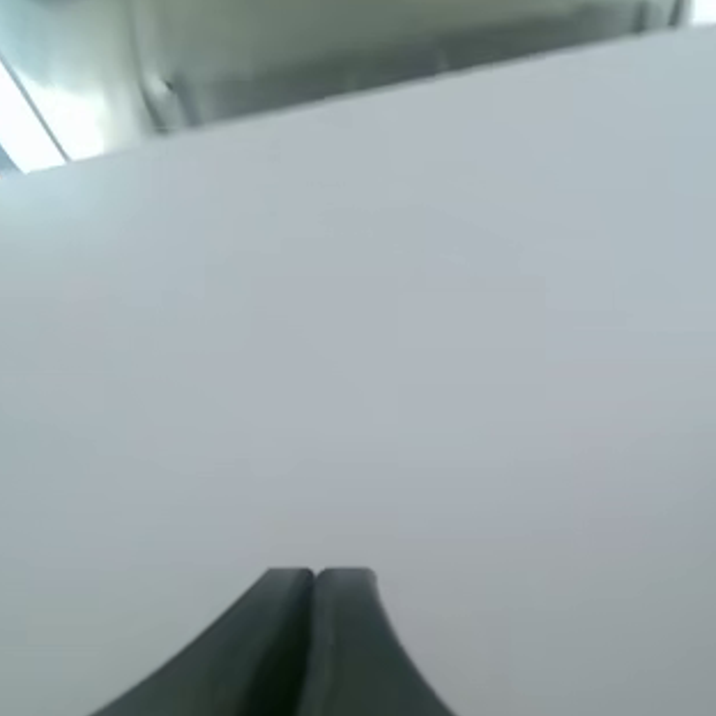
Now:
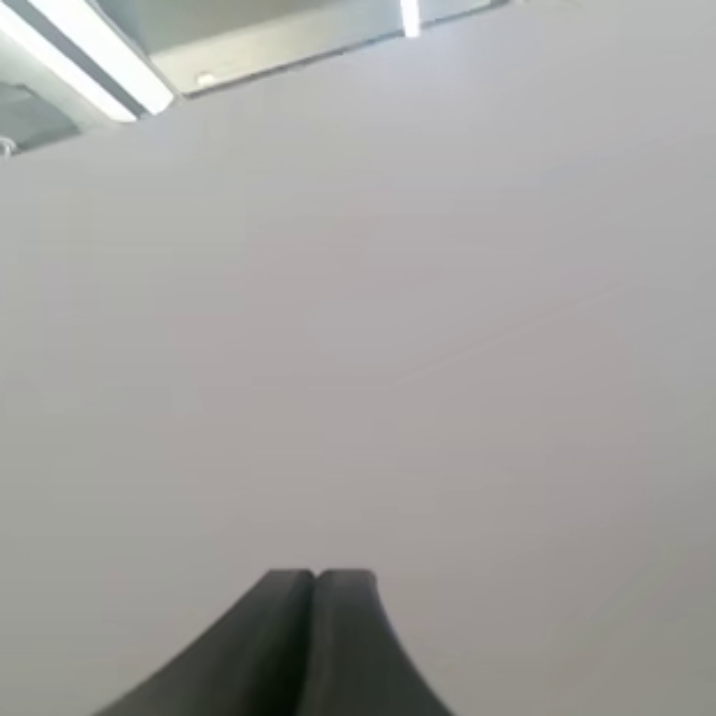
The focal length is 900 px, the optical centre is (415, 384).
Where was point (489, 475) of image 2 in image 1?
[391, 339]
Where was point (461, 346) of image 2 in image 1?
[381, 259]
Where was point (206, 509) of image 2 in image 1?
[184, 354]
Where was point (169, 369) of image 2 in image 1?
[177, 269]
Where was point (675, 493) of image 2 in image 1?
[525, 352]
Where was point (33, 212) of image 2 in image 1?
[107, 181]
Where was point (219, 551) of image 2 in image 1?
[188, 382]
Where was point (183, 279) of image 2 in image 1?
[198, 218]
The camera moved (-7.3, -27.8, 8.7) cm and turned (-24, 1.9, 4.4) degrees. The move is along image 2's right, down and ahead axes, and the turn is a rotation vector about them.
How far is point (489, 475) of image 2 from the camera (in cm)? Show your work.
In image 1: (391, 339)
Lens distortion: small
With the camera's turn undone = (391, 339) rotated by (24, -1.9, -4.4) degrees = (336, -68)
Parallax in y = -68 - 475 = -543 px
Pixels from centre = -68 - 384 = -452 px
Depth = (focal length * move down - pixels from centre * move ahead) / parallax = (900 * (-27.8) - (-452) * 8.7) / (-543) = (-25020 - (-3932.4)) / (-543) = -21087.6 / (-543) = 38.8 cm
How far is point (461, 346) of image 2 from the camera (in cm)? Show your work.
In image 1: (381, 259)
Lens distortion: small
With the camera's turn undone = (381, 259) rotated by (24, -1.9, -4.4) degrees = (315, -172)
Parallax in y = -172 - 346 = -518 px
Pixels from centre = -172 - 384 = -556 px
Depth = (focal length * move down - pixels from centre * move ahead) / parallax = (900 * (-27.8) - (-556) * 8.7) / (-518) = (-25020 - (-4837.2)) / (-518) = -20182.8 / (-518) = 39.0 cm
